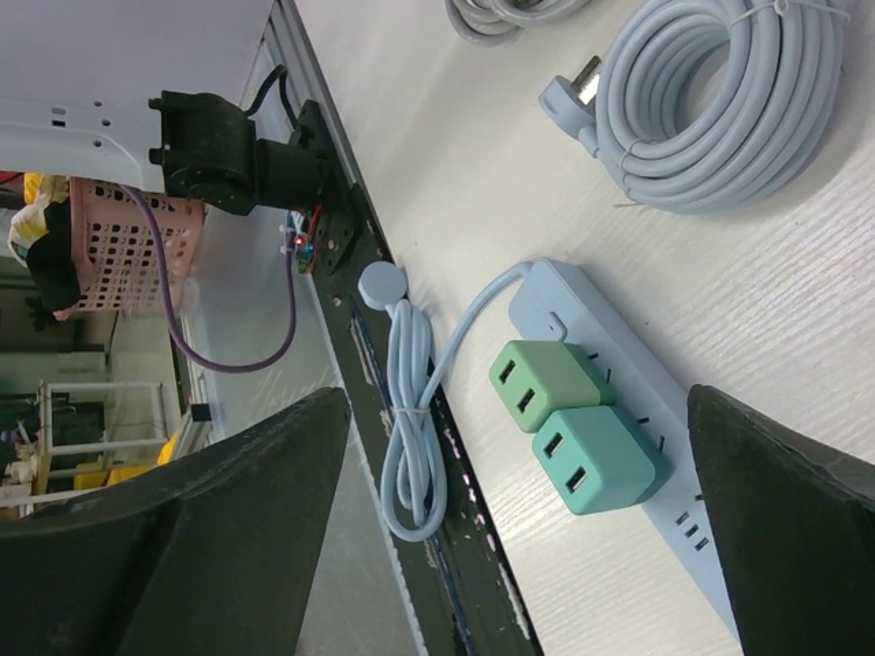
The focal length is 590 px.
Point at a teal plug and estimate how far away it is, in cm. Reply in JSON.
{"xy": [594, 459], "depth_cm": 23.2}
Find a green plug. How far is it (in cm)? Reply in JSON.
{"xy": [550, 387], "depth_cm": 25.3}
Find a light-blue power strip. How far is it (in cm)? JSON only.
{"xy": [691, 533], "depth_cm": 24.9}
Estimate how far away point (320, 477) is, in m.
0.130
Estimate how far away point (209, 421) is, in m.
0.864
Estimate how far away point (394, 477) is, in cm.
42.2
